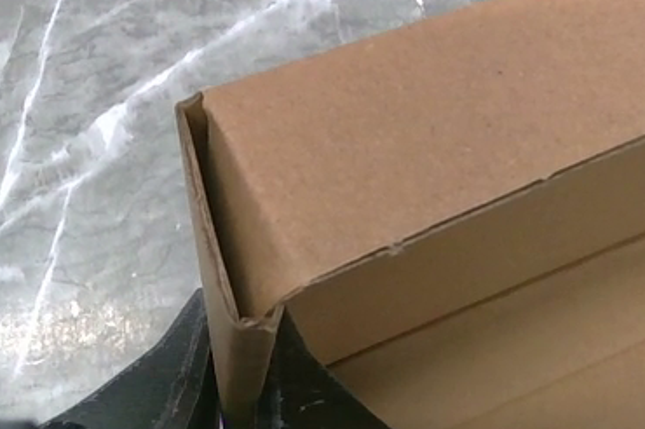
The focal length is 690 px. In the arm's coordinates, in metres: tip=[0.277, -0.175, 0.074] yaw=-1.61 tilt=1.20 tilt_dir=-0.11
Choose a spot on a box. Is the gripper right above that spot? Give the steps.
Box: pixel (560, 119)
Going straight down, the gripper lands at: (246, 310)
Gap right in the picture: about 0.043 m
Gap up in the picture: about 0.022 m
Picture right, in the arm's axes = (cos(yaw), sin(yaw)) = (cos(-1.61), sin(-1.61)) = (-0.039, -0.999)
Picture up, in the arm's axes = (-sin(yaw), cos(yaw)) = (0.999, -0.039)
Move = gap right * picture right + gap up * picture up = 0.043 * (-0.039, -0.999) + 0.022 * (0.999, -0.039) = (0.020, -0.044) m
Target = tip + move = (0.277, -0.175) + (0.020, -0.044) = (0.297, -0.219) m
Distance to move = sqrt(0.020^2 + (-0.044)^2) = 0.048 m
Lined up (within 0.02 m)? 0.048 >= 0.02, so no
